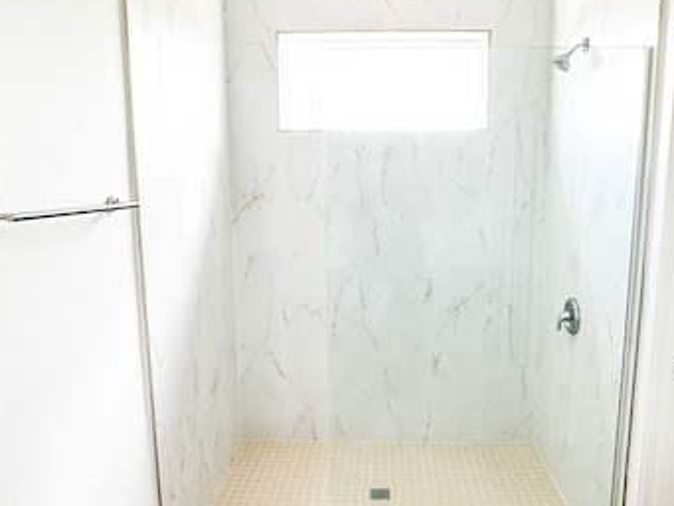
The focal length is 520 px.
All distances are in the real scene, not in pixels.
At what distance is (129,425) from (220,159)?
1.41 meters

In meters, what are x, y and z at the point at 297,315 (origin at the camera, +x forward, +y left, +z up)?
(2.94, 0.21, -0.35)

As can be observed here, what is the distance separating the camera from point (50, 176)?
1327mm

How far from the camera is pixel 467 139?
243cm

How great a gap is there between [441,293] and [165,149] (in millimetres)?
1381

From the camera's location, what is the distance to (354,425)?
8.83 ft

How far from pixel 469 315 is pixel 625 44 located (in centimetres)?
133

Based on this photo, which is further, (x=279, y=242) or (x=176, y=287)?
(x=279, y=242)

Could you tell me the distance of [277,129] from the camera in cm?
281

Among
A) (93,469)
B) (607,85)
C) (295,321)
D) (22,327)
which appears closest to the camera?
(22,327)

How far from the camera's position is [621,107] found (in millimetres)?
1832

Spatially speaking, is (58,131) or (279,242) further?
(279,242)

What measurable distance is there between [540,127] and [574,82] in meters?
0.30

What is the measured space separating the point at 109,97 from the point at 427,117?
1688 millimetres

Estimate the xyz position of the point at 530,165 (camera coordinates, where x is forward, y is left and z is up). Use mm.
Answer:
(2459, -954, 428)

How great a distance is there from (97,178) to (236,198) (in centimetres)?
134

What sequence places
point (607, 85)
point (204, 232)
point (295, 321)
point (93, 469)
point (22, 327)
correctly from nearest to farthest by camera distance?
point (22, 327) → point (93, 469) → point (607, 85) → point (204, 232) → point (295, 321)

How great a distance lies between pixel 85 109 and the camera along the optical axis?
1.49 meters

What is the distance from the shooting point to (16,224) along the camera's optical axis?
1.21 meters

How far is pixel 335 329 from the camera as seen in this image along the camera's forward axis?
8.41 feet

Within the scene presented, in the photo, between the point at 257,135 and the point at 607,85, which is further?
the point at 257,135

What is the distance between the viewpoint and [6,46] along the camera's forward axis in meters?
1.18

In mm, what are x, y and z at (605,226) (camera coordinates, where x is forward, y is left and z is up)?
(1954, -1060, 104)
